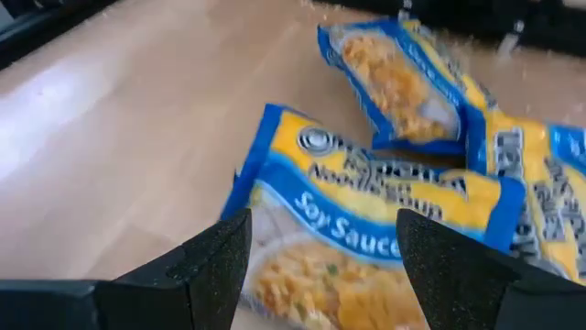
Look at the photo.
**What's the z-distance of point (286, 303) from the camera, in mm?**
127

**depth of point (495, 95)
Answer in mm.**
261

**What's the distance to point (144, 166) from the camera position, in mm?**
202

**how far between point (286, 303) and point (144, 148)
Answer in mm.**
152

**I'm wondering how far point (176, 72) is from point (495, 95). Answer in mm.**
286

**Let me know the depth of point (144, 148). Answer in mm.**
211

